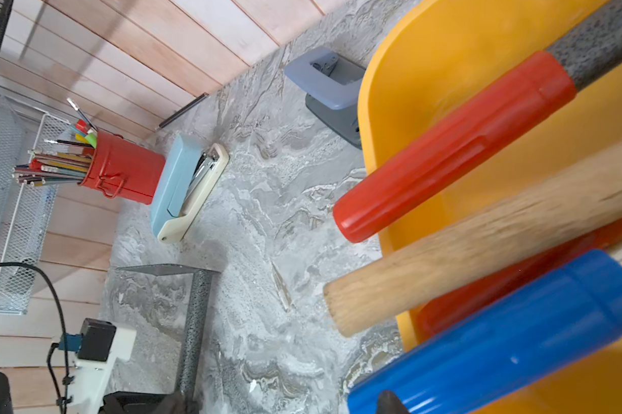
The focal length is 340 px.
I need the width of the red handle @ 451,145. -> 2.5 cm
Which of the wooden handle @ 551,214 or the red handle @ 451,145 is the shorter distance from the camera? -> The wooden handle
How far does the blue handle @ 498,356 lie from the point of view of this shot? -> 11.8 cm
